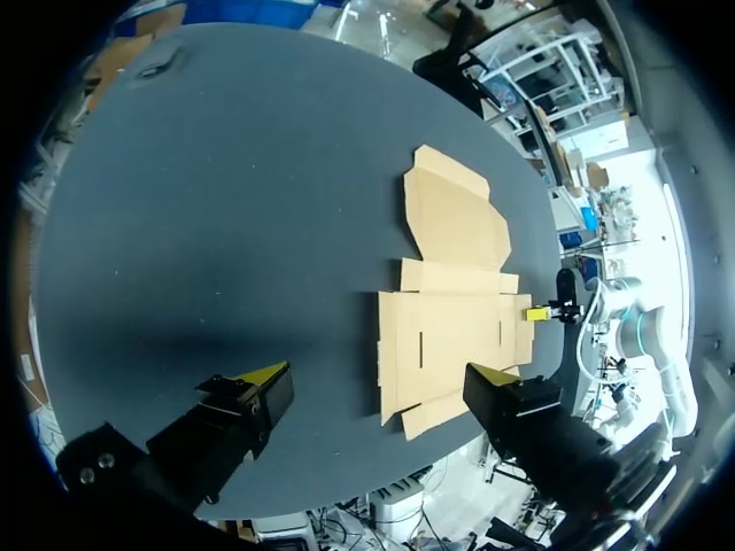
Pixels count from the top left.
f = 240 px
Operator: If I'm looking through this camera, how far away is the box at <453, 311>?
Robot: 0.321 m
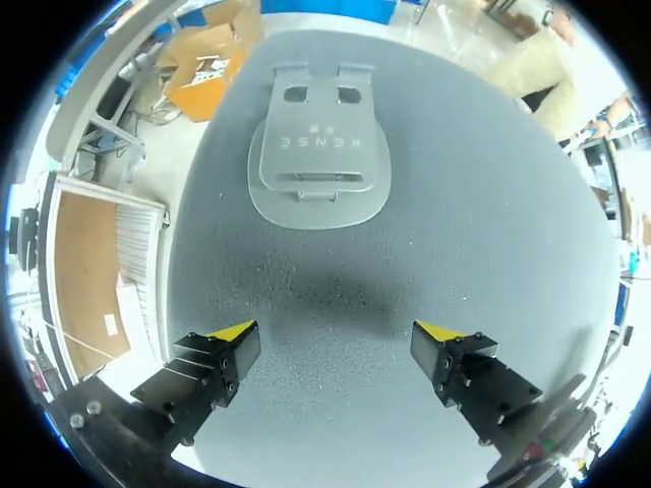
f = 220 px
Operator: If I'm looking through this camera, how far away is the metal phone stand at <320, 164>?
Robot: 0.097 m
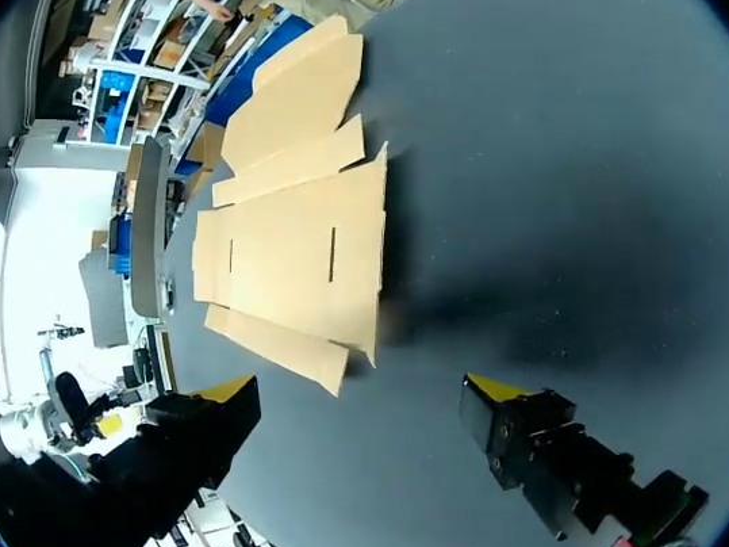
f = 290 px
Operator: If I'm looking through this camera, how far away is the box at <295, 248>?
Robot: 0.260 m
